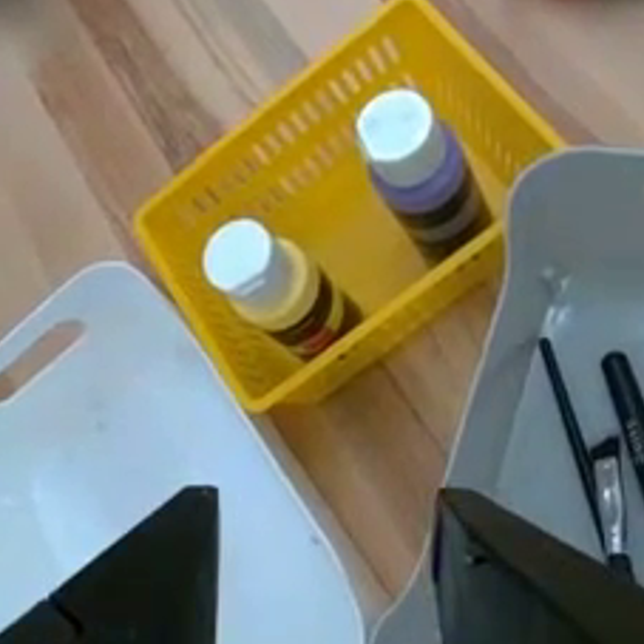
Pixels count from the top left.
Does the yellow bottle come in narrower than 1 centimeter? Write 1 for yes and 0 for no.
0
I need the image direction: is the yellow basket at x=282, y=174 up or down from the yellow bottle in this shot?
up
